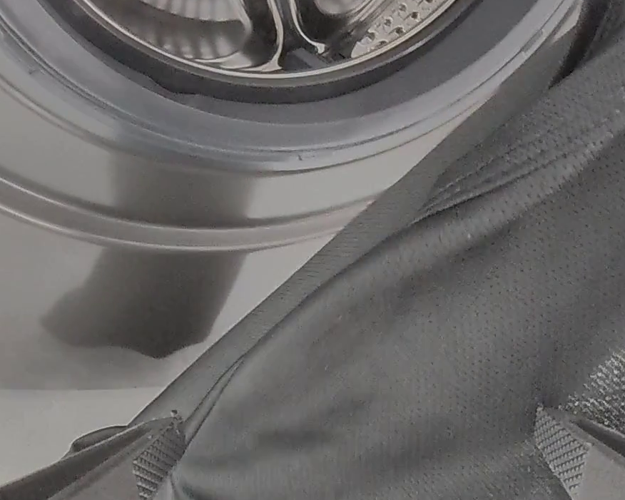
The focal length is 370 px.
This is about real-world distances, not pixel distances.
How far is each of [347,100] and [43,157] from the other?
17.6cm

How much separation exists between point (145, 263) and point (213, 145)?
9.4cm

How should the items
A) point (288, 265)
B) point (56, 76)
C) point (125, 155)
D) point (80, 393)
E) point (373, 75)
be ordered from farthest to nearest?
point (80, 393), point (288, 265), point (373, 75), point (125, 155), point (56, 76)

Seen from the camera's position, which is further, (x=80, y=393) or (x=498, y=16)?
(x=80, y=393)

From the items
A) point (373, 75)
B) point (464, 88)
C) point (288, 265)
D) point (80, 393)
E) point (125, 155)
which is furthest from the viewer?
point (80, 393)

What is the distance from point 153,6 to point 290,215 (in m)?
0.300

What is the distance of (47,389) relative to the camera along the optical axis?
310 millimetres

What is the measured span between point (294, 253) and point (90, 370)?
0.726 feet

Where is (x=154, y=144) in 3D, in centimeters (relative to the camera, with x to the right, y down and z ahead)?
(-7.8, -5.1, 17.1)

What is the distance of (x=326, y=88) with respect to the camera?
0.240m

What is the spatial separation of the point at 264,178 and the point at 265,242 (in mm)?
54

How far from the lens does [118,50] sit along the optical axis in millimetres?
173

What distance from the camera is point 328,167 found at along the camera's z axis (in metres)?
0.225

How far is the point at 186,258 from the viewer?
9.35 inches

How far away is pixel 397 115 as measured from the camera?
21.1 centimetres

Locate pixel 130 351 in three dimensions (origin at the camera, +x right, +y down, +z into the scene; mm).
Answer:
(-160, 88, 304)

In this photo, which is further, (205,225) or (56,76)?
(205,225)

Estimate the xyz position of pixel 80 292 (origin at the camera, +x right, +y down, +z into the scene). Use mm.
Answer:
(-155, 29, 226)

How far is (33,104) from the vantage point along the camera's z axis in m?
0.134

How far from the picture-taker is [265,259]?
10.58 inches

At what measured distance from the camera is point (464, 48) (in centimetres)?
20.8

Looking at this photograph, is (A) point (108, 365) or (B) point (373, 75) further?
(A) point (108, 365)

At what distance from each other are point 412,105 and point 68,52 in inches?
7.16
